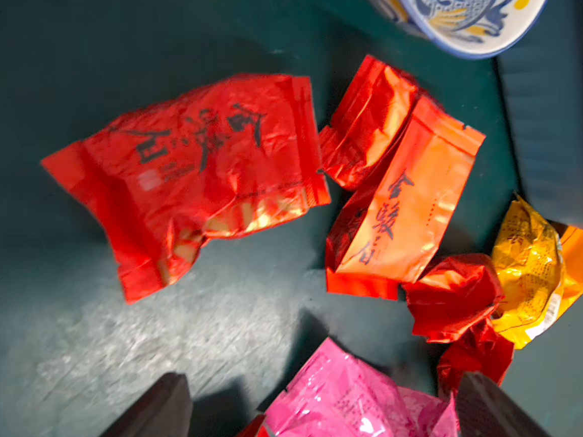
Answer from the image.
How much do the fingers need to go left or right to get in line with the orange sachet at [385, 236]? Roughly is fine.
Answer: right by 3 cm
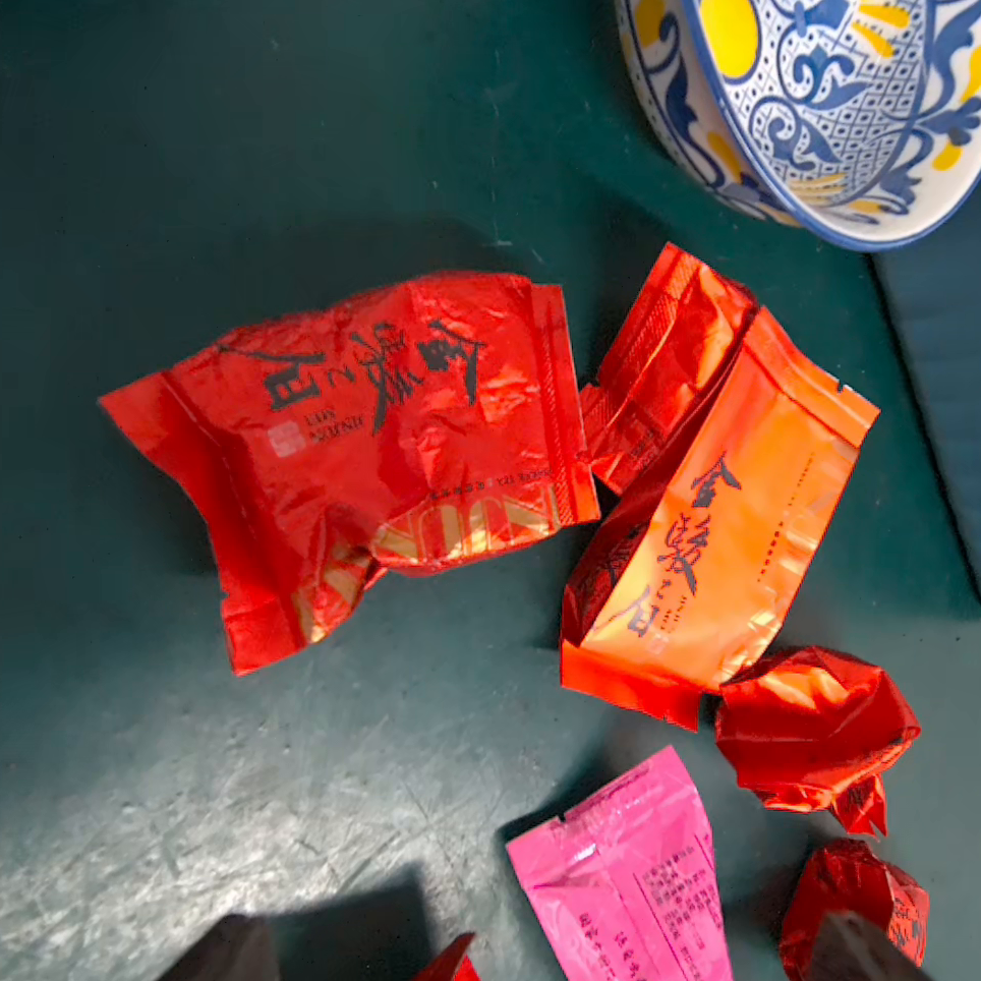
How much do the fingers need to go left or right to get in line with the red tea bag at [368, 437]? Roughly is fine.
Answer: left by 3 cm
